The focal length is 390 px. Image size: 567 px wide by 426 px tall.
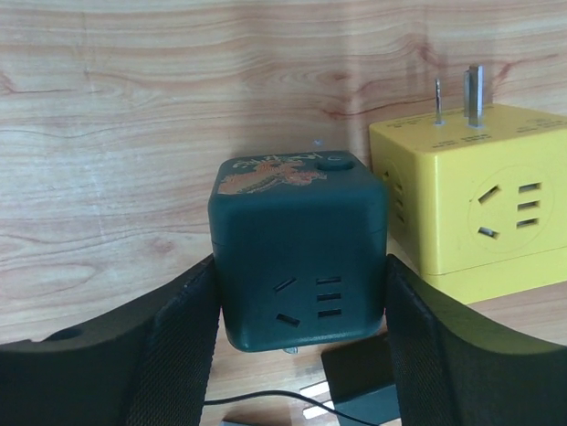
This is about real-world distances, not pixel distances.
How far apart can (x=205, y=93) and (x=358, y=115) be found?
63 millimetres

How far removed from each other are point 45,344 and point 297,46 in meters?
0.130

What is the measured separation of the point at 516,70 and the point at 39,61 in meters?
0.192

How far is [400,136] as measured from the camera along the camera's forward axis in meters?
0.135

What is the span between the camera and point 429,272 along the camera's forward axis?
0.424ft

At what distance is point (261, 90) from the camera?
0.159m

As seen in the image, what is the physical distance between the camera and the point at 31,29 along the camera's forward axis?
5.73 inches

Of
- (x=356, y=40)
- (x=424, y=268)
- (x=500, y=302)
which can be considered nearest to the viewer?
(x=424, y=268)

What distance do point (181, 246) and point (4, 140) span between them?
78 mm

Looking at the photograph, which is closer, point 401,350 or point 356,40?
point 401,350

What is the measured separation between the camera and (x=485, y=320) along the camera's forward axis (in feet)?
0.255

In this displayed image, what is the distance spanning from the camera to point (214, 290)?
0.131 m

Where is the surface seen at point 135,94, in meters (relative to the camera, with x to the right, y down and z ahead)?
(-0.057, -0.046, 0.156)

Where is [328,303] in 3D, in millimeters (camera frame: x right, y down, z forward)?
(15, 29, 126)

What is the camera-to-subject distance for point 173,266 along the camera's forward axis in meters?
0.185

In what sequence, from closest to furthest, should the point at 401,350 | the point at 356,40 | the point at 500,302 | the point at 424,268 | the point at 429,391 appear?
the point at 429,391
the point at 401,350
the point at 424,268
the point at 356,40
the point at 500,302

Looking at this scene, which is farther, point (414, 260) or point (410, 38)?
point (410, 38)

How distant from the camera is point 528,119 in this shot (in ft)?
0.427

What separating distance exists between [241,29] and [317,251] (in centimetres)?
9.1

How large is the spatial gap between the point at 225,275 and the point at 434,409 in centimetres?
7.0

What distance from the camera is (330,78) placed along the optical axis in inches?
6.28

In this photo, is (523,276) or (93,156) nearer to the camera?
(523,276)

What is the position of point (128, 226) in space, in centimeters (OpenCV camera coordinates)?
(-6.6, 0.6, 17.6)
